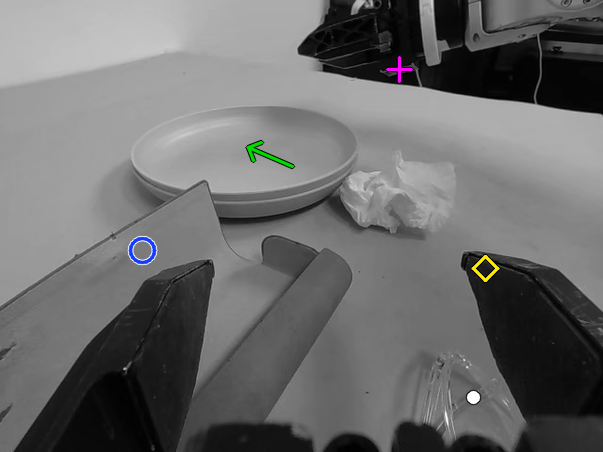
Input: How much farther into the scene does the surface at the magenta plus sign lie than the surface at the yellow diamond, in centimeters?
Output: Roughly 18.3 centimetres
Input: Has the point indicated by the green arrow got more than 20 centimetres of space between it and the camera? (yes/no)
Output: Yes
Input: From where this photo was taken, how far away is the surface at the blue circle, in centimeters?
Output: Roughly 14.9 centimetres
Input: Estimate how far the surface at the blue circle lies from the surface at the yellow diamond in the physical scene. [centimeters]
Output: Roughly 12.4 centimetres
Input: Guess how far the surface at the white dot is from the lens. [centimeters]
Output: Roughly 15.8 centimetres
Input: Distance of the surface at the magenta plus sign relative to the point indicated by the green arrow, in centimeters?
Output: Roughly 15.3 centimetres
